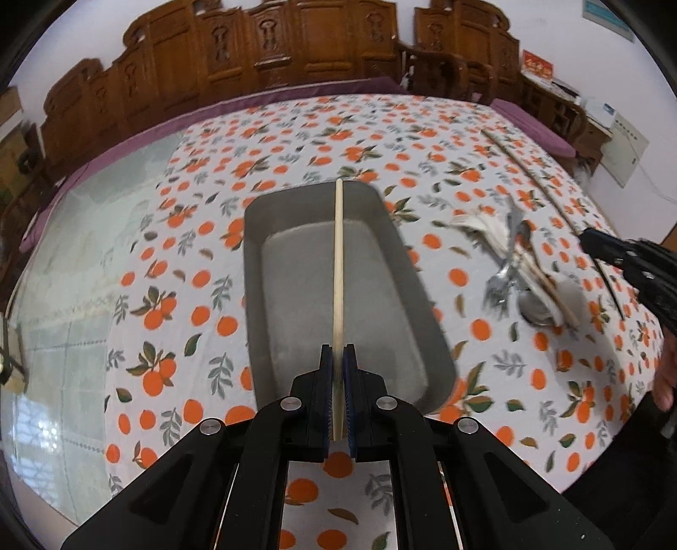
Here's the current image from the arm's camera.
> Q: distance between the surface at (355, 286) and the surface at (327, 212), in m?
Around 0.086 metres, point to point.
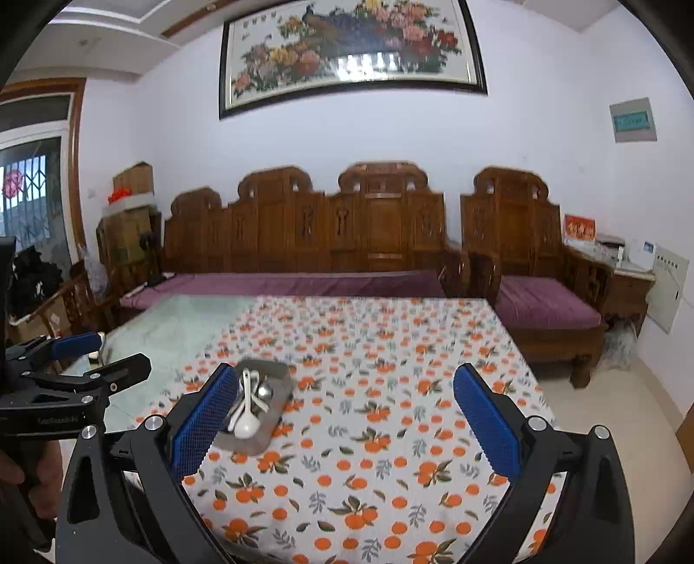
> Q: distance between the surface at (150, 218) and the surface at (512, 273), in m?
Around 2.793 metres, point to point.
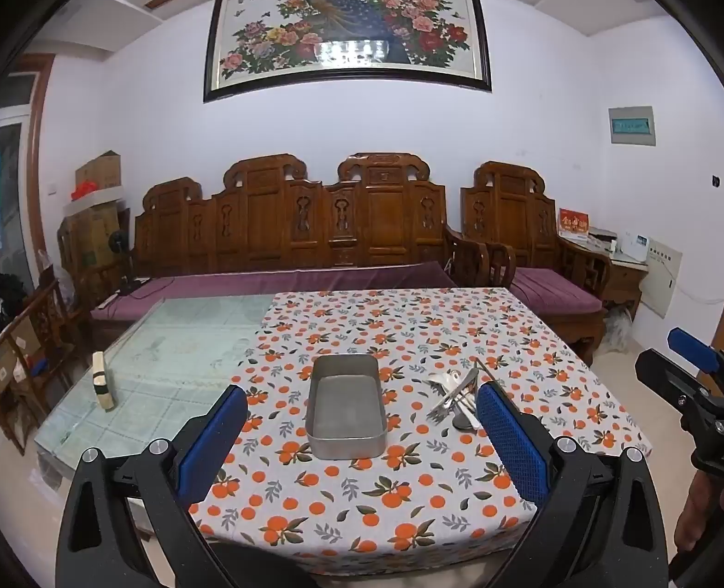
> Q: distance between the surface at (293, 519) and the surface at (587, 227), in m?
Around 2.209 metres, point to point.
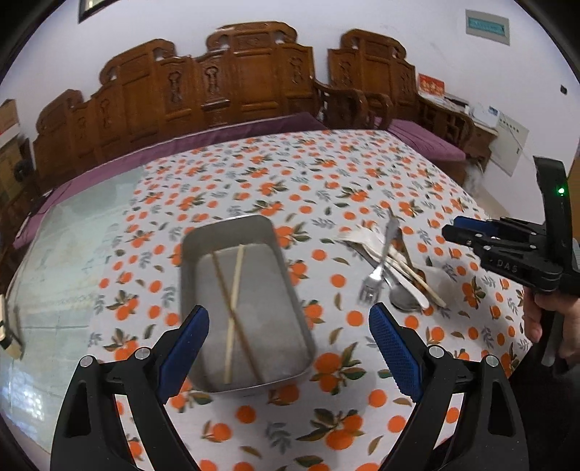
> Q: distance between the surface at (352, 69) and the surface at (420, 286), in m?
Around 1.435 metres, point to point.
